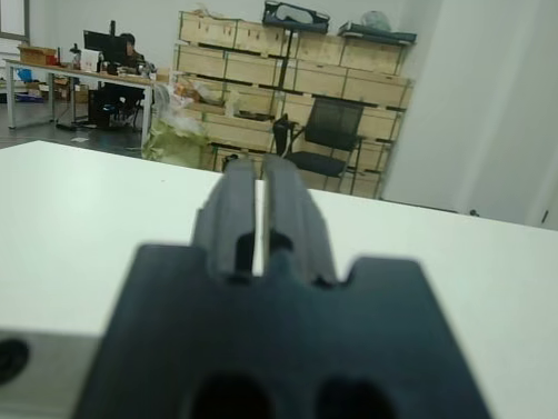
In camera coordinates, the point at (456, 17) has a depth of 207 centimetres.
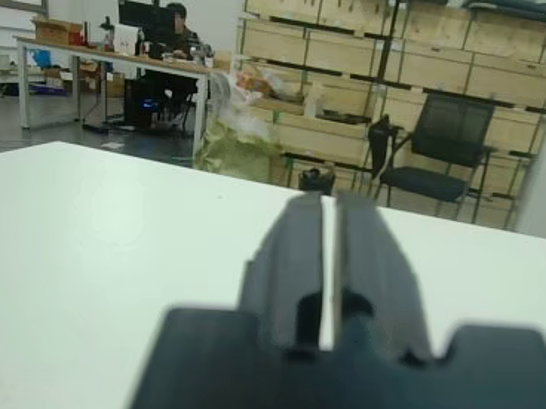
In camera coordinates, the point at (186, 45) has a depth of 324 centimetres.
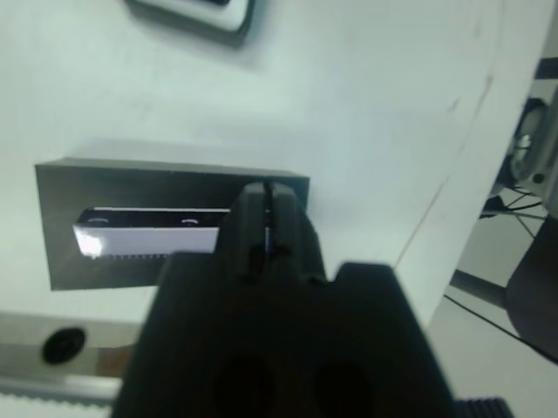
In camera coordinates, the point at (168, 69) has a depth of 12 centimetres.
